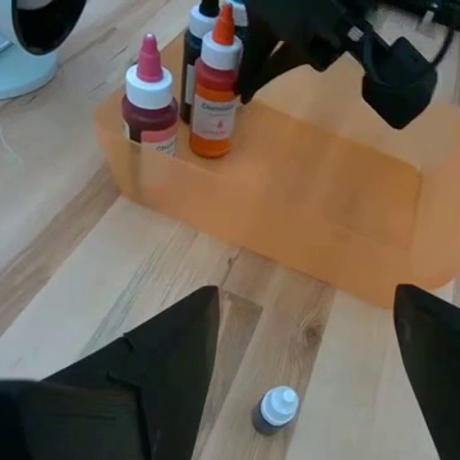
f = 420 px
Answer: to be horizontally centred in the photo, the dark-red bottle at [148, 105] moves right.
The side of the image the dark-red bottle at [148, 105] must move toward to reach the small bottle at [276, 409] is the right.
The way the small bottle at [276, 409] must go, vertically in the frame, to land at the dark-red bottle at [148, 105] is up.
